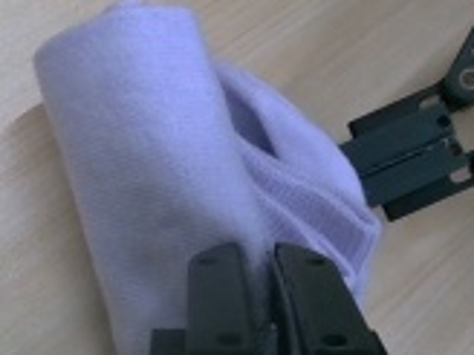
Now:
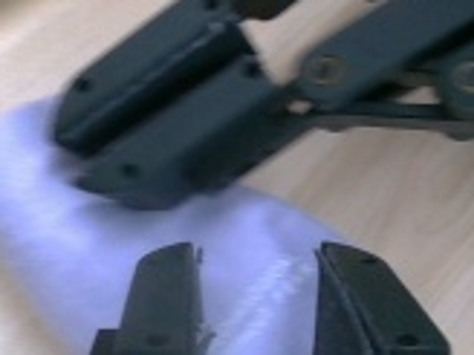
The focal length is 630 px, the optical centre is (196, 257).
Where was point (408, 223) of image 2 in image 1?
hidden
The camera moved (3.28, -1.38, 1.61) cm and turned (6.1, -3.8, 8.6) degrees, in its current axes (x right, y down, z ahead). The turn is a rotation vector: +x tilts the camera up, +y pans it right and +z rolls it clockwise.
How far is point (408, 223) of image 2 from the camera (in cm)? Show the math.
Match in image 1: hidden, so can't triangulate
Depth ~ 19.0 cm
